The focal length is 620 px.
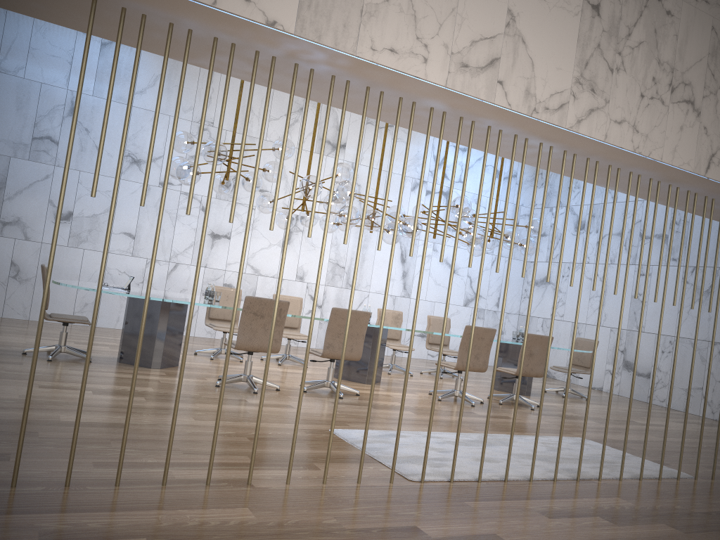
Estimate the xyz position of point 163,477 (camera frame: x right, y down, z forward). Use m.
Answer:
(-1.06, 1.12, 3.37)

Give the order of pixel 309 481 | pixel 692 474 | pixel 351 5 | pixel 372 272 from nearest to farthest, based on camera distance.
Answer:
1. pixel 351 5
2. pixel 309 481
3. pixel 692 474
4. pixel 372 272

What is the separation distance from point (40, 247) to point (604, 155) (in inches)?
342

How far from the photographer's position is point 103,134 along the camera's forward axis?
317cm

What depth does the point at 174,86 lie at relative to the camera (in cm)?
1080

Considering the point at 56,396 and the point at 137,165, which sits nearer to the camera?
the point at 56,396

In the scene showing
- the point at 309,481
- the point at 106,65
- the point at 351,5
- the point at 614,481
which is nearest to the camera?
the point at 351,5

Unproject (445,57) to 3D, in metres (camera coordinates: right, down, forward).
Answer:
(0.52, -1.29, 3.78)

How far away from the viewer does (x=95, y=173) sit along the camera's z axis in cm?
316

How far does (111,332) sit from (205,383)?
4.07m

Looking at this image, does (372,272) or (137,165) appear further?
(372,272)

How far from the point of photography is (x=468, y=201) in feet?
27.9

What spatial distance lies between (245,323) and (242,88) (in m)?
3.10

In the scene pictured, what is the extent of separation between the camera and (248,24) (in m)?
3.29

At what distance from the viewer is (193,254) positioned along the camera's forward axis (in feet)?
36.2

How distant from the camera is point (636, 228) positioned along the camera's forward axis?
1199 cm

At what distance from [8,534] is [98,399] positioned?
2718 mm

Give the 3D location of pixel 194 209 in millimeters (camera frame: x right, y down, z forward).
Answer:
(-2927, -1075, 11020)

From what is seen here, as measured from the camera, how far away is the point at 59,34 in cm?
996

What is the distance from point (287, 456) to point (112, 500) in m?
1.43

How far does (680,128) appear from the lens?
479 cm

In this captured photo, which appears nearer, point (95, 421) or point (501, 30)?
point (501, 30)

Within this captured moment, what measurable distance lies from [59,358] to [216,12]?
5022mm
